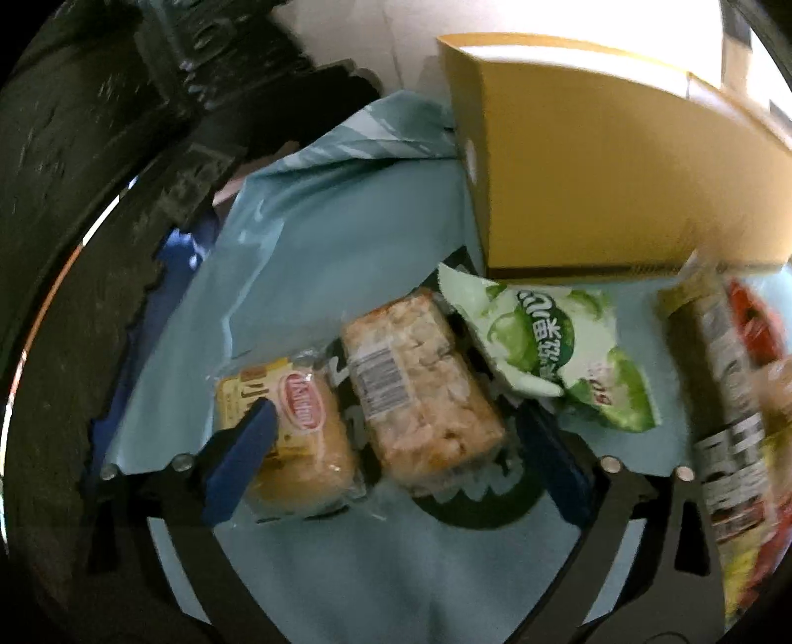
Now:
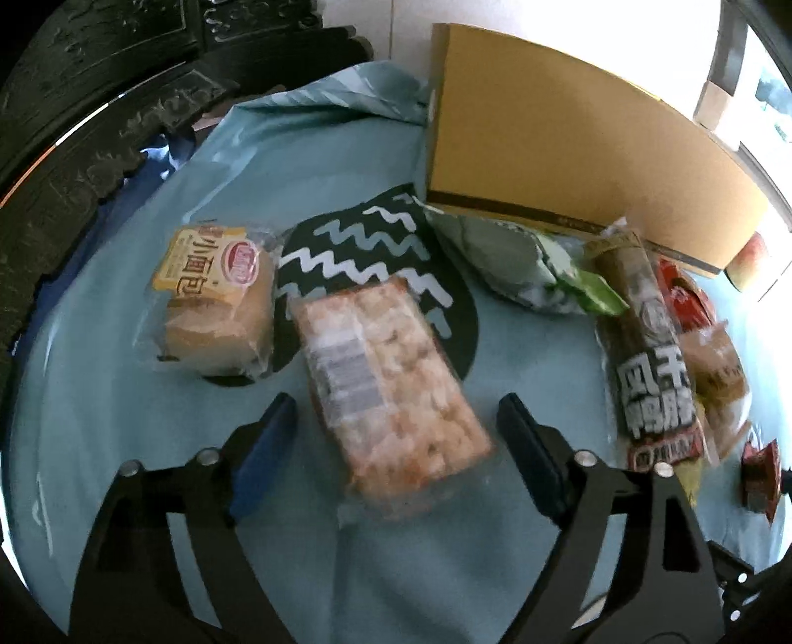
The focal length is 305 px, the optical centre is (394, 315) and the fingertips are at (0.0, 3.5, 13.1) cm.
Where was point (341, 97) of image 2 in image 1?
[360, 148]
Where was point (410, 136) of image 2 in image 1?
[447, 178]
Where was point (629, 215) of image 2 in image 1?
[701, 244]
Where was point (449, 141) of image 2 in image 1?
[501, 212]
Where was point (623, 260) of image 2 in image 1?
[701, 313]
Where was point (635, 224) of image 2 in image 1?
[706, 250]
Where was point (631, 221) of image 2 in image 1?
[703, 249]
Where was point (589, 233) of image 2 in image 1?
[662, 272]
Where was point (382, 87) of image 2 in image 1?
[402, 125]
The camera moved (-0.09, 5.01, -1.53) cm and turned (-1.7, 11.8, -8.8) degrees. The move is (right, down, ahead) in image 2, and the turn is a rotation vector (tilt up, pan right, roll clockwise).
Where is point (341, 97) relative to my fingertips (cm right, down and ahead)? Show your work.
Same point in image 1: (360, 148)
Lens distortion: too large to triangulate
Estimated depth ≈ 22.0 cm
Right of the camera ≈ -4.8 cm
Down from the camera ≈ -19.6 cm
From the fingertips = (right, down, depth) − fingertips = (-4.8, -19.6, 22.0) − (0.0, 3.5, 13.1) = (-4.8, -23.1, 8.9) cm
Would closing now pinch that exact spot? no
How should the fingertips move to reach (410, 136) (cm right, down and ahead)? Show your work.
Same point in image 1: (447, 178)
Lens distortion: too large to triangulate
Estimated depth ≈ 24.1 cm
Right of the camera ≈ 1.4 cm
Down from the camera ≈ -16.2 cm
From the fingertips = (right, down, depth) − fingertips = (1.4, -16.2, 24.1) − (0.0, 3.5, 13.1) = (1.4, -19.7, 11.0) cm
Would closing now pinch that exact spot? no
